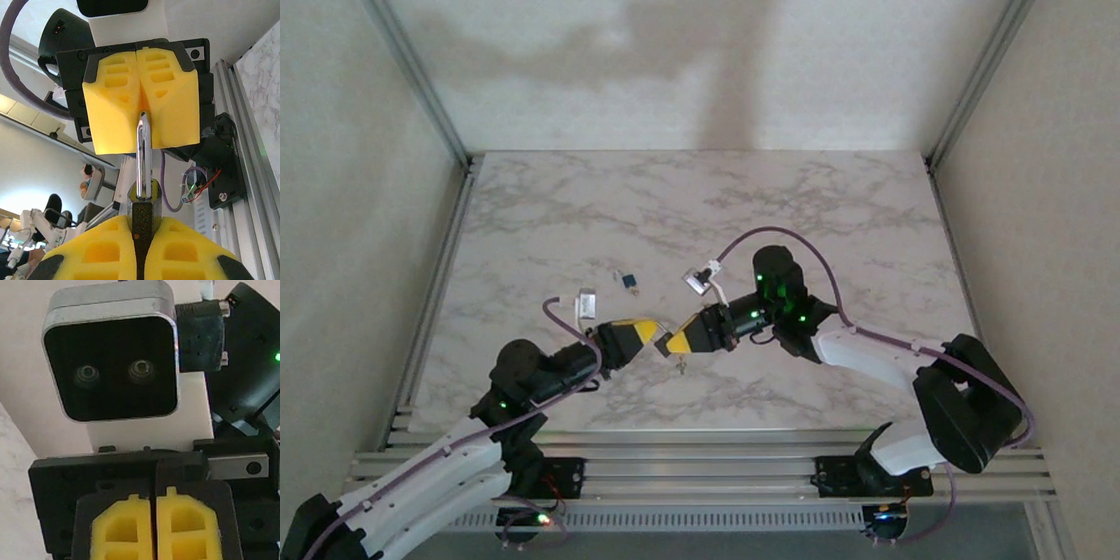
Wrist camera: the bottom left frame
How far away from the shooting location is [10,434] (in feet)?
2.388

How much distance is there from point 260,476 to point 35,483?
0.091 m

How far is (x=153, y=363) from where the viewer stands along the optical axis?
0.479 feet

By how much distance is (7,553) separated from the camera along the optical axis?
0.501 meters

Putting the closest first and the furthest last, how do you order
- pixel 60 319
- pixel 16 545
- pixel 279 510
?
pixel 60 319 < pixel 279 510 < pixel 16 545

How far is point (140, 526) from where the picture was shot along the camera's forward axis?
14.3 centimetres

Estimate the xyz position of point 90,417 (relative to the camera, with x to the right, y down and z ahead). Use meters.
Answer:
(-0.018, -0.001, 0.161)

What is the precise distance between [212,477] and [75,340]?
0.081 meters

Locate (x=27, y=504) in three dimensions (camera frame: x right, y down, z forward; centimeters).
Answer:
(-16.0, 12.1, 62.1)

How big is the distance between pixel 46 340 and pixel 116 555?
7.0cm

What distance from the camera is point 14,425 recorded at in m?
0.762

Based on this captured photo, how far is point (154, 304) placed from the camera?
13.7 cm

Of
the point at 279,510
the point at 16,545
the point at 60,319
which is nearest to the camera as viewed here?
the point at 60,319

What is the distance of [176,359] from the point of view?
0.146m

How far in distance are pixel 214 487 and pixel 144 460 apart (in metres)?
0.030

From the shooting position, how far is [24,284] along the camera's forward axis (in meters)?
0.833

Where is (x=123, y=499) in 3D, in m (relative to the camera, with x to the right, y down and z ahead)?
(-0.006, 0.028, 0.153)

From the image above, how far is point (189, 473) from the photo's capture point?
16.1 centimetres

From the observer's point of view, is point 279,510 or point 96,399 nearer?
point 96,399

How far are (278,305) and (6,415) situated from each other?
1.612 ft

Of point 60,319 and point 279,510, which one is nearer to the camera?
point 60,319

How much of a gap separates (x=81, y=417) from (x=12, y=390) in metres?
0.702
